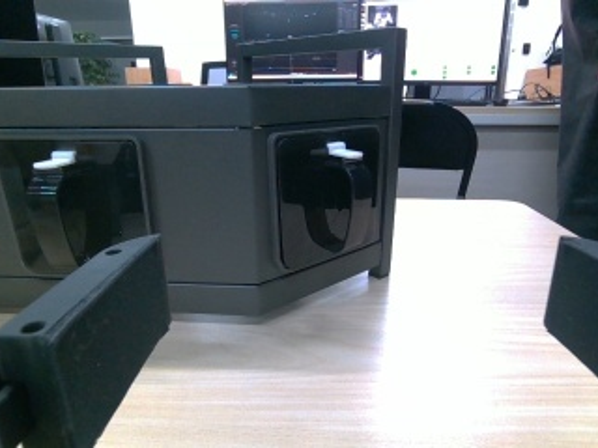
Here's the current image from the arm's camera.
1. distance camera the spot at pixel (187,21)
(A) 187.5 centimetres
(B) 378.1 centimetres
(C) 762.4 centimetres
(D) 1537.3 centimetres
B
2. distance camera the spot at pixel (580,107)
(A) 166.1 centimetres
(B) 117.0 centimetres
B
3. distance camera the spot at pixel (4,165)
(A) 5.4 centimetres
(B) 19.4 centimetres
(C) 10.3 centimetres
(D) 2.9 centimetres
B
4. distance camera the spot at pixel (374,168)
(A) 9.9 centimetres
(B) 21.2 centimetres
B
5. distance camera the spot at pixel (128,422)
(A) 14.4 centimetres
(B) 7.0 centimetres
A
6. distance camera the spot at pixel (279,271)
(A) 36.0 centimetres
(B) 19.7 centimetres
B
